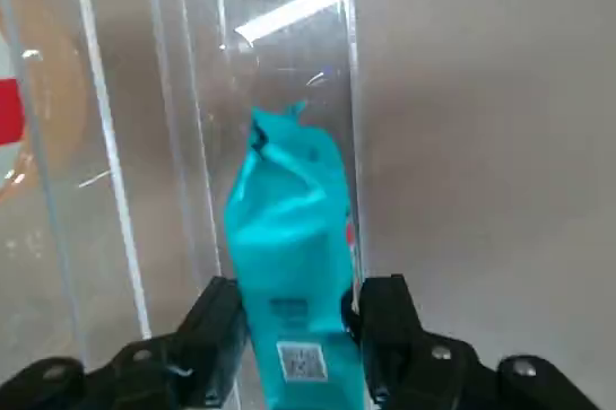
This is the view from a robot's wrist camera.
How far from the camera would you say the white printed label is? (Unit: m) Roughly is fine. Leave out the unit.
0.13

